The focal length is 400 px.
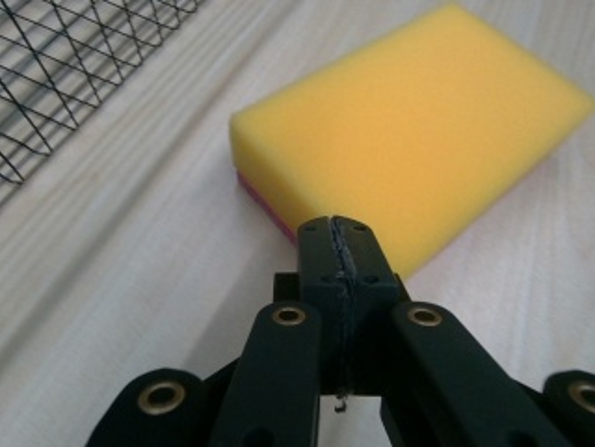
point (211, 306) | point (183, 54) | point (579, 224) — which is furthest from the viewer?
point (183, 54)

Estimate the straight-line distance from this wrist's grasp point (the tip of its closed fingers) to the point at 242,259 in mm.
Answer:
36

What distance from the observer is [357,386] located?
0.079 m

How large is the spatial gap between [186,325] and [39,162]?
82 millimetres

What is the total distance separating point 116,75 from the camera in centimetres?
16.6

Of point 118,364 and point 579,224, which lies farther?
point 579,224

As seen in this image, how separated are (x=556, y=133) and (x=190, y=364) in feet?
0.462

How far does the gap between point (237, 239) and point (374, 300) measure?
72 mm

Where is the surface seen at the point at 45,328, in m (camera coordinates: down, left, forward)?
(0.031, 0.075, 0.119)

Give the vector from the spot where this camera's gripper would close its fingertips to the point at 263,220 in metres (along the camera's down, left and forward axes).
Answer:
(-0.007, 0.022, 0.029)

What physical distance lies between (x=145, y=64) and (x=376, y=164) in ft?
0.388

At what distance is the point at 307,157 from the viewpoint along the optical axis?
0.105 meters

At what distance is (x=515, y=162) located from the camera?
0.426 ft

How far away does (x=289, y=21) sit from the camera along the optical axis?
7.50 inches

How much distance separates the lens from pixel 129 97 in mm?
161

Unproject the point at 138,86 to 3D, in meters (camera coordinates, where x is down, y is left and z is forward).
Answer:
(-0.056, 0.065, 0.164)

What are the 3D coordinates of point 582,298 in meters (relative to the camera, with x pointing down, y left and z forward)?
(0.026, -0.098, 0.138)

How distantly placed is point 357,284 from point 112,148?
4.59 inches

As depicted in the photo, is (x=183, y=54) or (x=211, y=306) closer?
(x=211, y=306)

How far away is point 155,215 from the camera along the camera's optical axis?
139 mm

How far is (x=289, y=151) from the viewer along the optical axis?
105 mm

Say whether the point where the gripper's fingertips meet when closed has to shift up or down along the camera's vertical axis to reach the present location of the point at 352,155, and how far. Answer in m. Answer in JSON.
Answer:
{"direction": "up", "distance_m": 0.025}

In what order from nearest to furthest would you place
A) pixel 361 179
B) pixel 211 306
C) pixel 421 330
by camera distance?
1. pixel 421 330
2. pixel 361 179
3. pixel 211 306

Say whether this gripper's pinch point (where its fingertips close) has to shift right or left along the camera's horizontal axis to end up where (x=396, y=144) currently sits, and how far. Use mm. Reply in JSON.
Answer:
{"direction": "right", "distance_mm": 18}

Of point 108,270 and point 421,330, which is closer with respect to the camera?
point 421,330

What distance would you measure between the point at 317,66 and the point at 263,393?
0.511 ft

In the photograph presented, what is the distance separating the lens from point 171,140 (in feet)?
0.503
